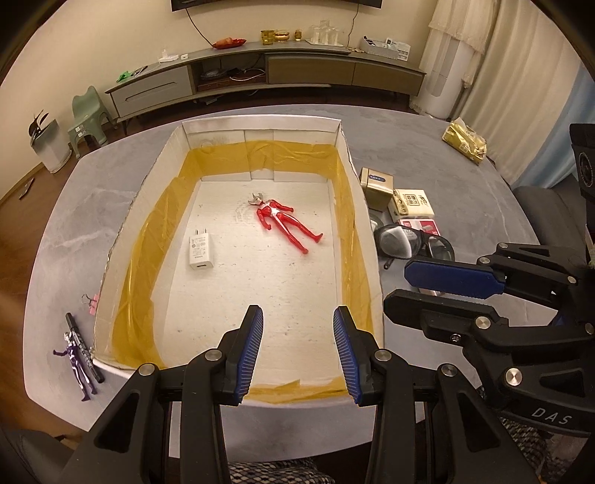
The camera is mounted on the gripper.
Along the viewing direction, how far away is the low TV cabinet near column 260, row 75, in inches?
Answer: Somewhere near 46.1 in.
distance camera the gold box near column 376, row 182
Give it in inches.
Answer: Close to 12.2 in.
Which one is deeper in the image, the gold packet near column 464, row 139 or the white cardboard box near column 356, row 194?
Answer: The gold packet.
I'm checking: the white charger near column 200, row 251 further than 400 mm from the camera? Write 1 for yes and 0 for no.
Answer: 0
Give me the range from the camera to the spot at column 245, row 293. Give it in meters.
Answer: Around 0.272 m.
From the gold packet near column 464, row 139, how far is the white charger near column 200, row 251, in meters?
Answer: Close to 0.676 m.
